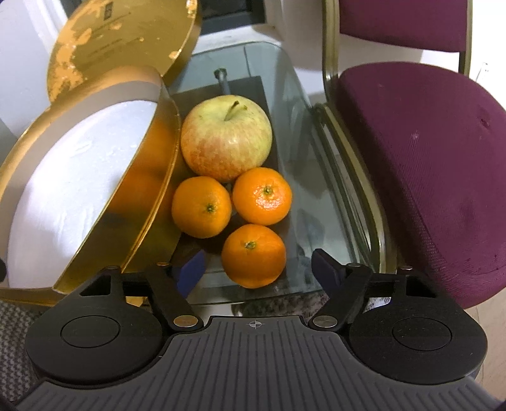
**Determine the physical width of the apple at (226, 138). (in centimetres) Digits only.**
7.5

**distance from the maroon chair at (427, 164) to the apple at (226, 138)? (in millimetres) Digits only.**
203

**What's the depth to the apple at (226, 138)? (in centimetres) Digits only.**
16.8

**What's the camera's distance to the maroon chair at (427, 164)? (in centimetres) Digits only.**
20.0

